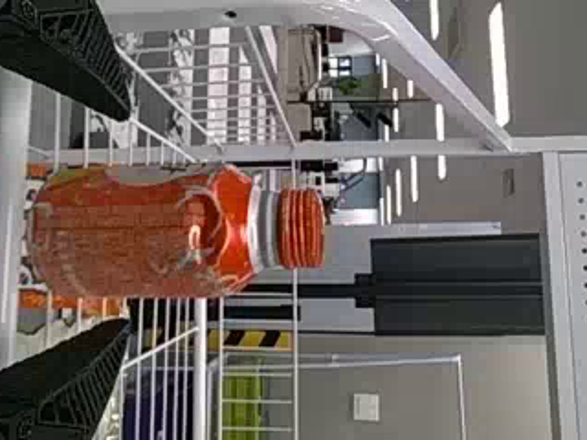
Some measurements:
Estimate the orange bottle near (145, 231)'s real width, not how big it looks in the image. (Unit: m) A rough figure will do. approx. 0.06 metres
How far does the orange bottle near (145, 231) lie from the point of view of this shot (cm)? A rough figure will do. approx. 16 centimetres
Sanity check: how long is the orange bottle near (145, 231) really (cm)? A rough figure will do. approx. 13 centimetres
